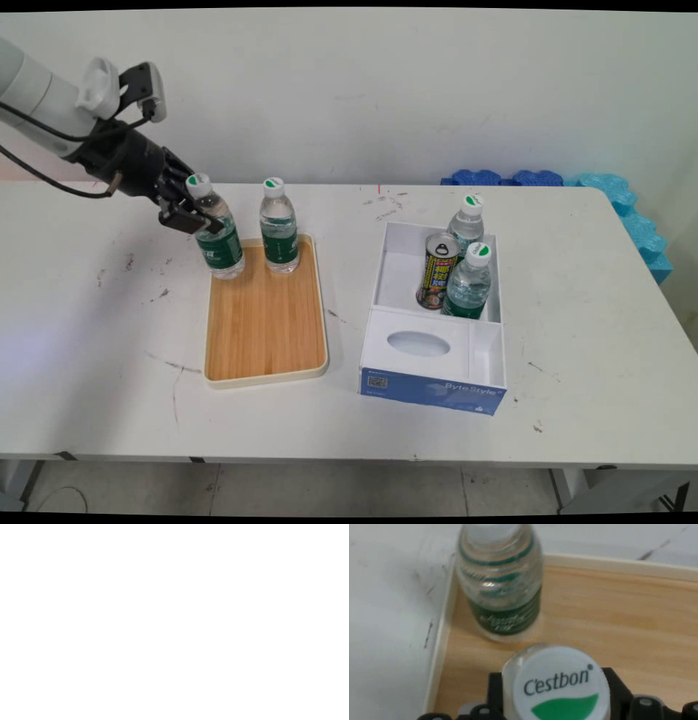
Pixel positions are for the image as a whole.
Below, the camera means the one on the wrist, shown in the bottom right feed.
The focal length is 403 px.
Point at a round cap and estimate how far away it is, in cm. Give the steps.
Position in the image: (560, 692)
Endpoints: (513, 693), (609, 693)
Apparent size = 609 - 513 = 96 px
Physical size ~ 3.9 cm
Depth = focal length * physical size / apparent size = 403 * 3.9 / 96 = 16.4 cm
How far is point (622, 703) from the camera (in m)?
0.161
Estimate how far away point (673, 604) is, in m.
0.381
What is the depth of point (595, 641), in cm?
37.8
